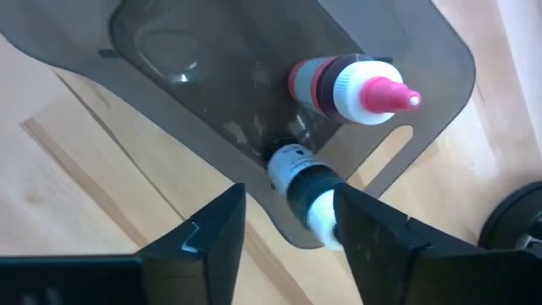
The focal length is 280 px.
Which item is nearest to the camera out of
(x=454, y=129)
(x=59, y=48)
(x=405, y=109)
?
(x=405, y=109)

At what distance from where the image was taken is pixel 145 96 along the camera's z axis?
7.88 inches

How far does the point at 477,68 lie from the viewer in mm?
232

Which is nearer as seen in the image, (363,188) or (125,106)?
(125,106)

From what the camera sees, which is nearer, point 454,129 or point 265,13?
point 265,13

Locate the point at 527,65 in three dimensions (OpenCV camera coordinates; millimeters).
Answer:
(224, -75, 238)

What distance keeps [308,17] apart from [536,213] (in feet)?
0.892

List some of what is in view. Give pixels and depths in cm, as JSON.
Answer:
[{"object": "tub", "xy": [212, 76], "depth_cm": 20.2}]

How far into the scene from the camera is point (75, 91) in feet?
0.633

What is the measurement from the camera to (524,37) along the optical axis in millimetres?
230

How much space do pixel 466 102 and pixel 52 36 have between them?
32.4cm

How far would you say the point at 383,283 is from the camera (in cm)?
7.2

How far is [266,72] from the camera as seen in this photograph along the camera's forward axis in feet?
0.675

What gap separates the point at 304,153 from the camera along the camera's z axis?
166 mm

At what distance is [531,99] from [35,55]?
15.79 inches

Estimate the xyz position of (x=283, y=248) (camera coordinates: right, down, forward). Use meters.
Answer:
(0.012, 0.089, 0.253)

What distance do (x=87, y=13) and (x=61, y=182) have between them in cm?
12.4

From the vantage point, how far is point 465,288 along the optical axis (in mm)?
47
